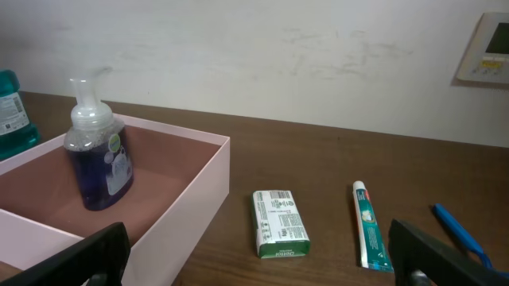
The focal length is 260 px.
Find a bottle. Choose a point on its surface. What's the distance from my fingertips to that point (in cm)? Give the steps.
Where the fingertips would meet: pixel (251, 236), depth ≈ 9.5 cm
Bottle: pixel (94, 141), depth ≈ 29.4 cm
Ahead = object depth − fingertip depth = 29.4 − 9.5 = 19.9 cm
Right of the fingertips ≈ -18.1 cm
Down from the fingertips ≈ -3.5 cm
Distance = √(ahead² + right² + down²) = √(19.9² + (-18.1)² + (-3.5)²) = 27.1 cm
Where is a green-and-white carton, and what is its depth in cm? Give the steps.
Pixel: (281, 235)
Opposite edges: (255, 226), (300, 220)
Apparent span = √((300 − 255)² + (226 − 220)²) = 45 px
Physical span ≈ 5.3 cm
Depth = focal length × physical span ÷ apparent span = 260 × 5.3 ÷ 45 = 30.6 cm
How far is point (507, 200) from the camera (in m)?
0.41
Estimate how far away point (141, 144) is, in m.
0.38
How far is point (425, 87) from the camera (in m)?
0.55
